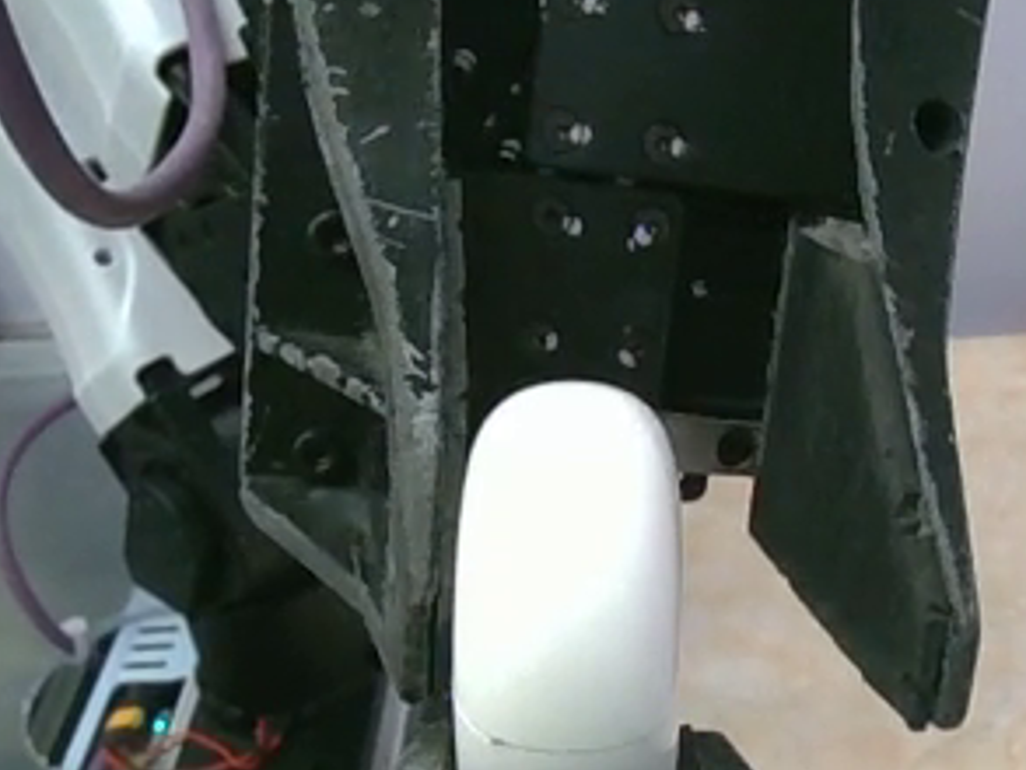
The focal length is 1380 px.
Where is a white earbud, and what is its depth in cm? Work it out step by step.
Pixel: (565, 586)
Edges: (453, 632), (677, 637)
Size in pixels = √((677 - 453)² + (637 - 632)²) = 224 px
Actual size ≈ 1.9 cm
Distance = focal length × actual size / size in pixels = 1380 × 1.9 / 224 = 11.7 cm
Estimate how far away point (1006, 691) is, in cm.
50.8
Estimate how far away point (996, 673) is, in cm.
51.5
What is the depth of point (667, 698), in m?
0.118
